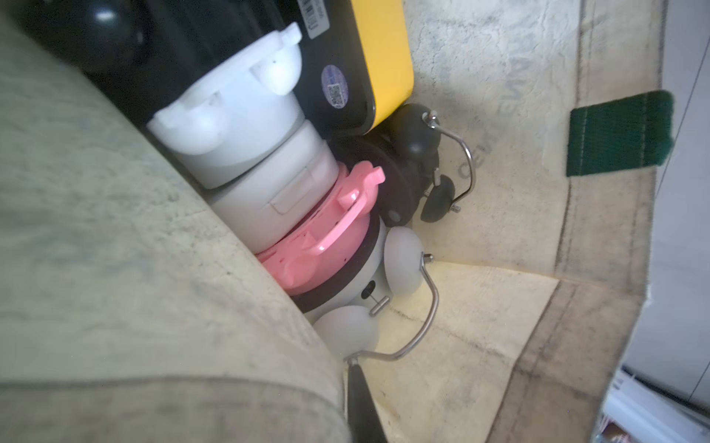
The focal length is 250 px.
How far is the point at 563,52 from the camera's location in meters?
0.14

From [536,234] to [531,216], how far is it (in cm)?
1.4

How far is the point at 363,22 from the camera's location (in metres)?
0.11

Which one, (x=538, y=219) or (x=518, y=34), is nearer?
(x=518, y=34)

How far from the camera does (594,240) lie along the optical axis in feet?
0.51

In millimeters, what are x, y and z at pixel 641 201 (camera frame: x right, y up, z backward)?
(165, 13, -140)

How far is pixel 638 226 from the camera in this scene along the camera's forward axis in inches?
5.61

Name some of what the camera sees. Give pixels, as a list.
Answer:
- canvas bag (115, 268)
- grey alarm clock (403, 264)

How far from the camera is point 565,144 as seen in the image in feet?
0.50

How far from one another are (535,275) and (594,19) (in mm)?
143

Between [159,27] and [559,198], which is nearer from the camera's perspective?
[159,27]

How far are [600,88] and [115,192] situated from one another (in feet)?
0.75

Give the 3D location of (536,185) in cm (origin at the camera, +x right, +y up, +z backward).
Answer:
(12.5, 2.5, -16.6)

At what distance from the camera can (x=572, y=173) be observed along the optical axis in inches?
6.02

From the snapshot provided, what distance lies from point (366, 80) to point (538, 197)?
13.6cm

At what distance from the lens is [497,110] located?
16.8 cm

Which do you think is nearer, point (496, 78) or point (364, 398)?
point (364, 398)

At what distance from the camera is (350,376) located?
0.08 meters
